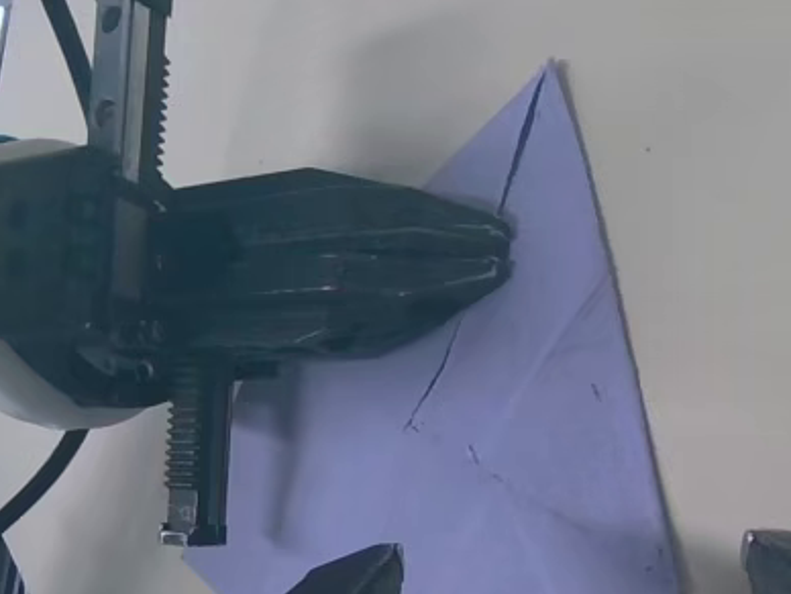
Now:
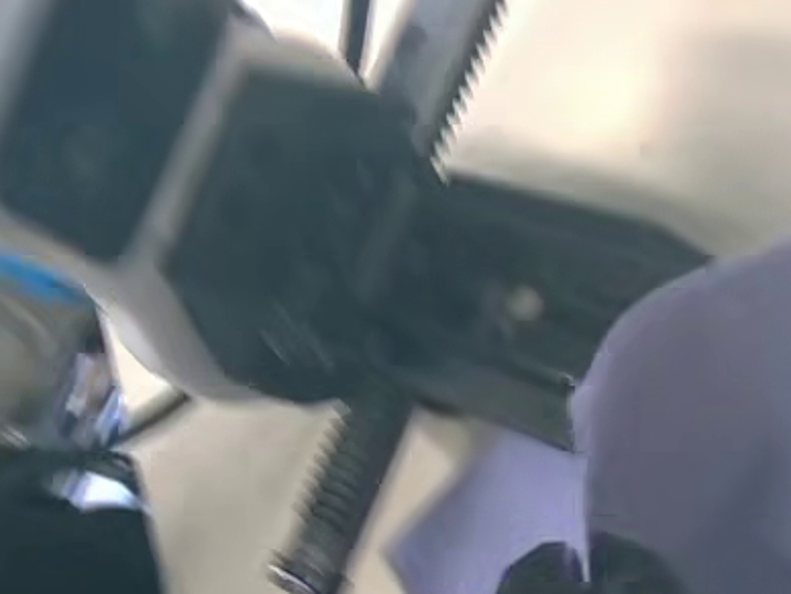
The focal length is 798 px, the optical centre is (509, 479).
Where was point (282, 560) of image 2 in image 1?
[164, 525]
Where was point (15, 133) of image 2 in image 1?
out of view
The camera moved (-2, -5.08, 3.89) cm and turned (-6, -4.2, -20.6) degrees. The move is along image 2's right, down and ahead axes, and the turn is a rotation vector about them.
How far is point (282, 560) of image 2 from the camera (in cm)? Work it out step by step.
In image 1: (164, 525)
Lens distortion: small
Corrected for the turn = (164, 525) rotated by (6, 4.2, 20.6) degrees = (248, 331)
Disparity in y = 331 - 560 = -229 px
Pixels from centre = 331 - 479 = -148 px
Depth = (focal length * move down - pixels from centre * move ahead) / disparity = (798 * (-5.08) - (-148) * 3.89) / (-229) = (-4053.84 - (-575.72)) / (-229) = -3478.12 / (-229) = 15.2 cm
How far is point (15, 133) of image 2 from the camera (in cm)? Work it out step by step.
In image 1: out of view, so can't triangulate
Depth by eye: about 9.1 cm
